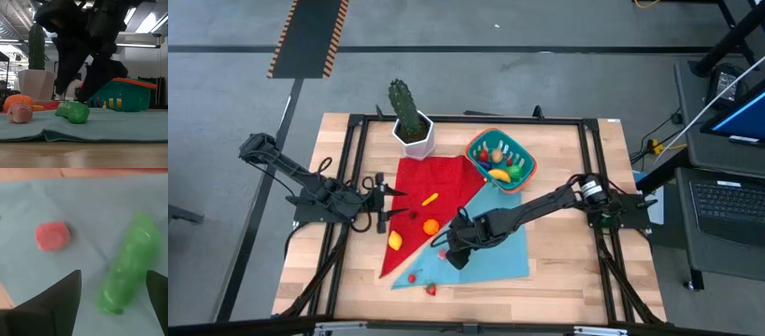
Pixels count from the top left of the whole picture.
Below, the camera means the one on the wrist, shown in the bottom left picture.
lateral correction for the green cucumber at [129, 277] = right
